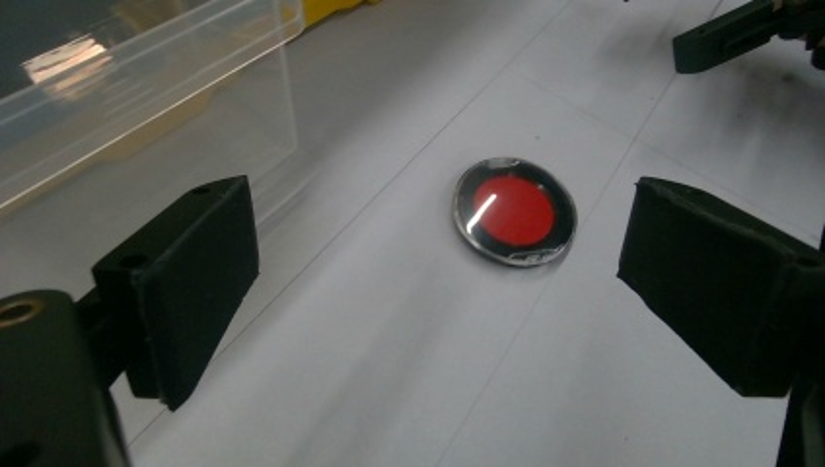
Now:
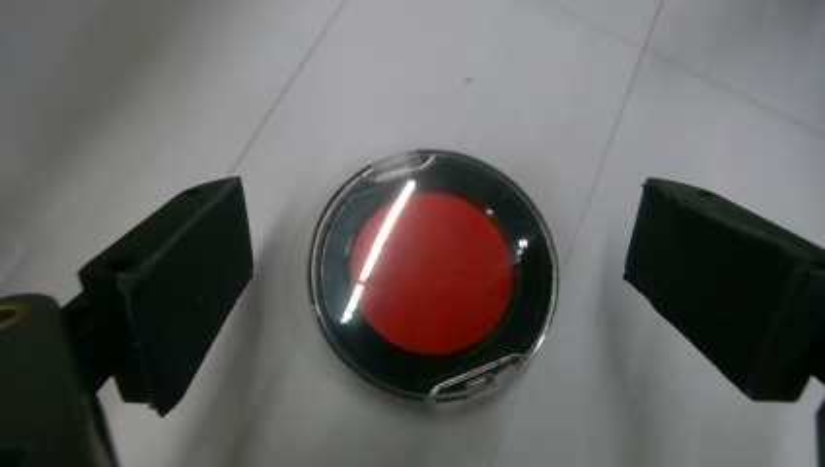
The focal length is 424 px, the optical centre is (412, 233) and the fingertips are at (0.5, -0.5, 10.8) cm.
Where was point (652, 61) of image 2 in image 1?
[639, 145]
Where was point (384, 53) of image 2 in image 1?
[495, 118]
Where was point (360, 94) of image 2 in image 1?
[482, 133]
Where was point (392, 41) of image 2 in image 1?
[500, 113]
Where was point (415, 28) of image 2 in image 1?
[512, 110]
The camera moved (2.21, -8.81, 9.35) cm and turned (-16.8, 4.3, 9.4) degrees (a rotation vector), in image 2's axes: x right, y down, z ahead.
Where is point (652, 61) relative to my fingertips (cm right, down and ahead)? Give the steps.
In image 1: (639, 145)
Lens distortion: small
Without the rotation = (639, 145) rotated by (16.8, -4.3, -9.4) degrees = (595, -29)
Disparity in y = -29 - 61 = -90 px
Pixels from centre = -29 - 233 = -262 px
Depth = (focal length * move down - pixels from centre * move ahead) / disparity = (424 * (-8.81) - (-262) * 9.35) / (-90) = (-3735.44 - (-2449.7)) / (-90) = -1285.74 / (-90) = 14.3 cm
Right of the camera = (x - centre x) * depth / focal length = (652 - 412) * 14.3 / 424 = 8.1 cm
Down from the camera = (y - centre y) * depth / focal length = (61 - 233) * 14.3 / 424 = -5.8 cm
Offset = (right, down, depth) - fingertips = (8.1, -5.8, 14.3) - (0.5, -0.5, 10.8) = (7.6, -5.3, 3.5) cm
Between the fingers? no
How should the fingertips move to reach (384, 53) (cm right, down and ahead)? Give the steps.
In image 1: (495, 118)
Lens distortion: small
Without the rotation = (495, 118) rotated by (16.8, -4.3, -9.4) degrees = (438, -41)
Disparity in y = -41 - 53 = -94 px
Pixels from centre = -41 - 233 = -274 px
Depth = (focal length * move down - pixels from centre * move ahead) / disparity = (424 * (-8.81) - (-274) * 9.35) / (-94) = (-3735.44 - (-2561.9)) / (-94) = -1173.54 / (-94) = 12.5 cm
Right of the camera = (x - centre x) * depth / focal length = (384 - 412) * 12.5 / 424 = -0.8 cm
Down from the camera = (y - centre y) * depth / focal length = (53 - 233) * 12.5 / 424 = -5.3 cm
Offset = (right, down, depth) - fingertips = (-0.8, -5.3, 12.5) - (0.5, -0.5, 10.8) = (-1.3, -4.8, 1.7) cm
Between the fingers? no
